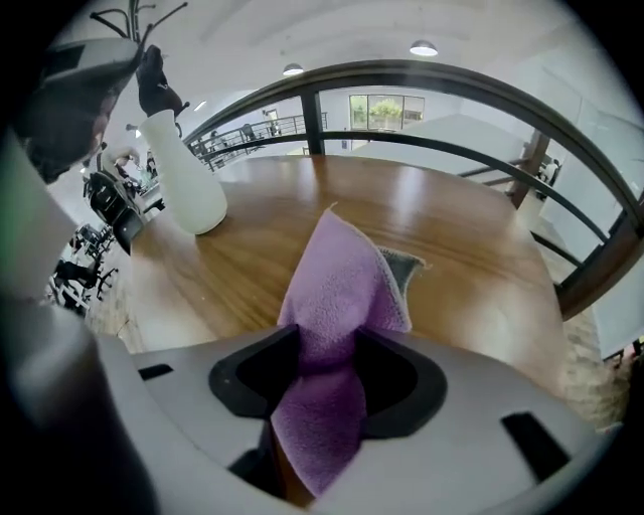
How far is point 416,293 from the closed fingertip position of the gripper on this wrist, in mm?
93

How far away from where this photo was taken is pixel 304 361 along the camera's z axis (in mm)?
89

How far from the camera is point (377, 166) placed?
34.0 cm

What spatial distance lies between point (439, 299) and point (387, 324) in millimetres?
64

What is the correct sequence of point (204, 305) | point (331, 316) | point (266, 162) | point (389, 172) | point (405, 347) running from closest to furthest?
point (405, 347) < point (331, 316) < point (204, 305) < point (389, 172) < point (266, 162)

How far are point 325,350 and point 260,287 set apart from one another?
0.310 ft

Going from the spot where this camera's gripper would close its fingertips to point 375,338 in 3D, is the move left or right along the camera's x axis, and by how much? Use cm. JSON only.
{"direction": "right", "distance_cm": 3.4}

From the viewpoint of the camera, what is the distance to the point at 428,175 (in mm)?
293

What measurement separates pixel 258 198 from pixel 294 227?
5.81 inches

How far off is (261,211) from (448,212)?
0.311 meters

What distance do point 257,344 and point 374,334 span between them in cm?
6.4

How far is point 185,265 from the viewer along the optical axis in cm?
18.5

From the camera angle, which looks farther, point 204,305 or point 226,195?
point 226,195

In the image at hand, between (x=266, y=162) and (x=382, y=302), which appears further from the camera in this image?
(x=266, y=162)

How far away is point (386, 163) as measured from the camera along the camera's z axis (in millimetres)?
352

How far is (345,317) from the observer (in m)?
0.095

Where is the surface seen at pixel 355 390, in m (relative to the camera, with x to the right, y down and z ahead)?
(0.020, 0.093, 0.082)

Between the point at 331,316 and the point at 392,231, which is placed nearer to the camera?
the point at 331,316

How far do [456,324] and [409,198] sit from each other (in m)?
0.203

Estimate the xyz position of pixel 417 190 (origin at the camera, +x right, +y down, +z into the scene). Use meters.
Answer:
(0.169, -0.118, 0.246)

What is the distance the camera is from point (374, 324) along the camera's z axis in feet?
0.322

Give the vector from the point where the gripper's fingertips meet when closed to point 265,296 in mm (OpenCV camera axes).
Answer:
(-53, -12, 34)

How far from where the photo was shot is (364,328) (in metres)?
0.090

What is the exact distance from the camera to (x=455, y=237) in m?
0.163

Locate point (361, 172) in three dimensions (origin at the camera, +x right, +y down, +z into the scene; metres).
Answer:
(0.080, -0.186, 0.317)

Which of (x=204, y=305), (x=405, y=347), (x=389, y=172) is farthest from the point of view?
(x=389, y=172)

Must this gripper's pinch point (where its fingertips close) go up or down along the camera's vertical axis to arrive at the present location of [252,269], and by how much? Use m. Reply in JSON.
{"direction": "up", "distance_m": 0.036}
